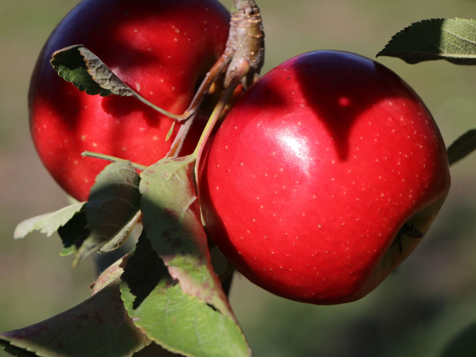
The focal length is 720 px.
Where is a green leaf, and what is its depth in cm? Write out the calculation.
Pixel: (179, 228)
Opposite edges: (158, 162), (232, 318)
Size in the image = sqrt((232 - 158)^2 + (318 - 162)^2) = 173 px
Physical size ≈ 4.8 cm
Distance = focal length * physical size / size in the image = 720 * 4.8 / 173 = 20.0 cm
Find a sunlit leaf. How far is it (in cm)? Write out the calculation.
Pixel: (47, 221)
Opposite edges: (14, 234), (84, 202)
Size in the image = sqrt((84 - 14)^2 + (234 - 202)^2) = 77 px
Physical size ≈ 2.3 cm
Distance = focal length * physical size / size in the image = 720 * 2.3 / 77 = 21.5 cm
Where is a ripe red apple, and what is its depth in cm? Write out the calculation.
Pixel: (323, 178)
Opposite edges: (251, 280), (396, 75)
Size in the image = sqrt((396 - 251)^2 + (280 - 75)^2) = 251 px
Physical size ≈ 7.6 cm
Distance = focal length * physical size / size in the image = 720 * 7.6 / 251 = 21.8 cm
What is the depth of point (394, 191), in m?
0.22
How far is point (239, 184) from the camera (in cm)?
21.9
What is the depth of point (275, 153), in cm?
21.5
